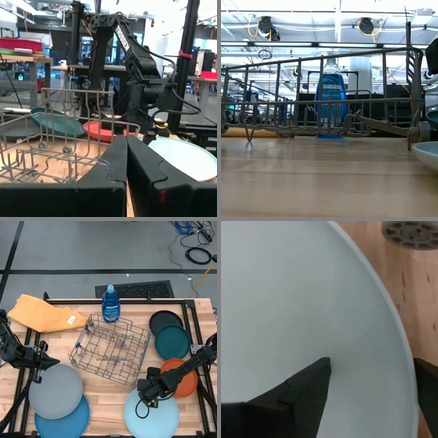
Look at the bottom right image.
> Looking at this photo, what's the depth of the plate at (250, 300), in metres? Reply in plain English.
The range from the camera to the plate at (250, 300) is 0.116 metres.
> Distance of the spot at pixel (415, 279) from the lens, in metres? Reply in plain English.
The photo places the spot at pixel (415, 279) at a depth of 0.103 metres.
> What's the range from the camera to the spot at pixel (393, 375), in metres? Reply in plain English.
The distance from the camera to the spot at pixel (393, 375) comes out to 0.103 metres.
> Give the depth of the spot at pixel (342, 376) relative to the camera. (in metres) Reply in plain English.
In this image, the depth of the spot at pixel (342, 376) is roughly 0.112 metres.
> What distance is the spot at pixel (395, 280) from the camera at, in metres? Reply in plain English.
The spot at pixel (395, 280) lies at roughly 0.104 metres from the camera.
> Work out how far the spot at pixel (411, 351) is from the camera's viewpoint. (in metres) Reply in plain English.
The distance from the camera to the spot at pixel (411, 351) comes out to 0.109 metres.
